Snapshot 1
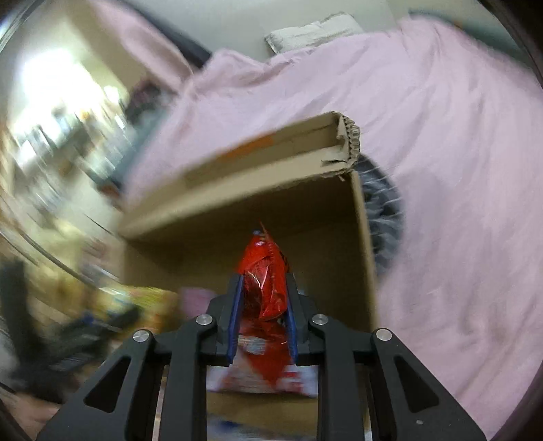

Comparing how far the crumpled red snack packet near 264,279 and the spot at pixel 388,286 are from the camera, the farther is the spot at pixel 388,286.
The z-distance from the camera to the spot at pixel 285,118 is 0.488 m.
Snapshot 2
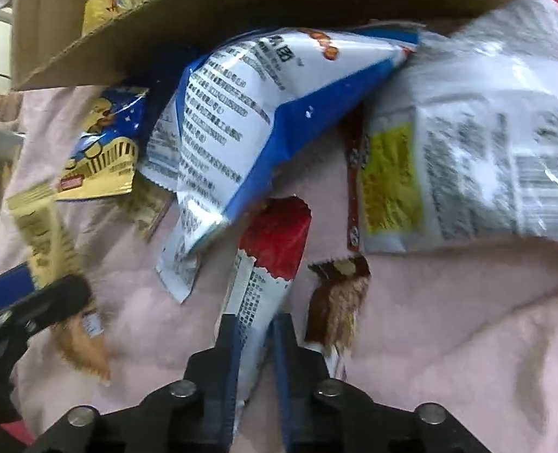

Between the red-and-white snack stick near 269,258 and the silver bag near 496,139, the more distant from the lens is the red-and-white snack stick.
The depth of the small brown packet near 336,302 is 0.123 m.
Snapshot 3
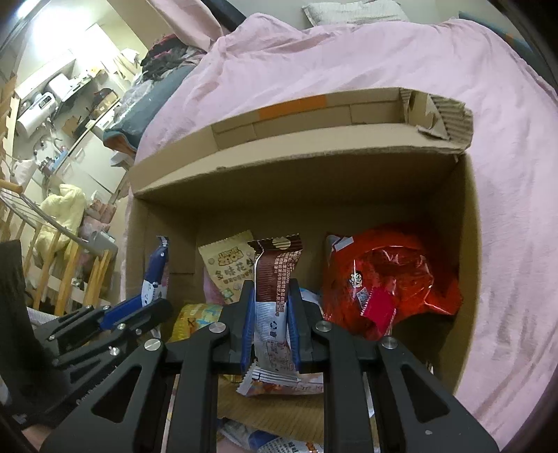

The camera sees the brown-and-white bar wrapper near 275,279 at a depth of 0.110 m.
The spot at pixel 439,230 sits 0.122 m from the camera.
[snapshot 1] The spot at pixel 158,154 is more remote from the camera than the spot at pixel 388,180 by 0.264 m.
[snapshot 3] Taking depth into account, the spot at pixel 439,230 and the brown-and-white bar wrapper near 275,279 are 0.124 m apart.
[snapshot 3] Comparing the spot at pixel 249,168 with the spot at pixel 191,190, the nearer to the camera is the spot at pixel 249,168.
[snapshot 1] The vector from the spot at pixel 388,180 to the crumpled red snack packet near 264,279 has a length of 0.220 m.
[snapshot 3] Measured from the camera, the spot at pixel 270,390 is 0.134 m away.
